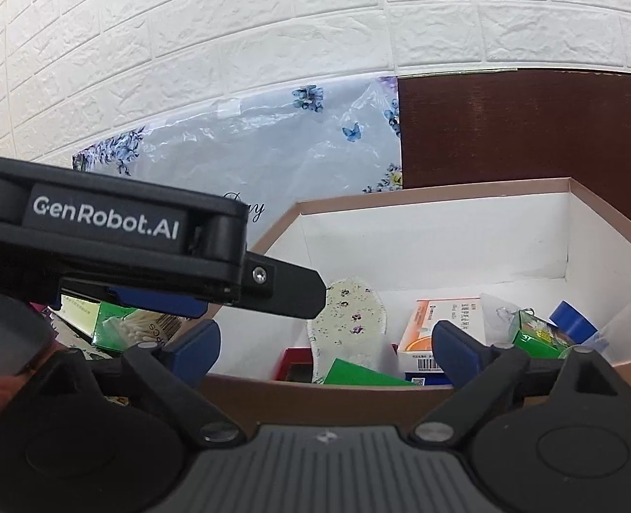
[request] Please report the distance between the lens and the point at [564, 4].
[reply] Roughly 26.5cm.
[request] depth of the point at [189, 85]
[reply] It's about 40.2cm away.
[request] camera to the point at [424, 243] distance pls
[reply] The point at [424, 243] sits about 37.2cm away.
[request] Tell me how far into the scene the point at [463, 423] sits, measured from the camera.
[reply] About 5.9cm.
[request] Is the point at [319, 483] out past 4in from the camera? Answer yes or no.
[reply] No.
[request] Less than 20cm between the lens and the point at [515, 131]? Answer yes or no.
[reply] No.
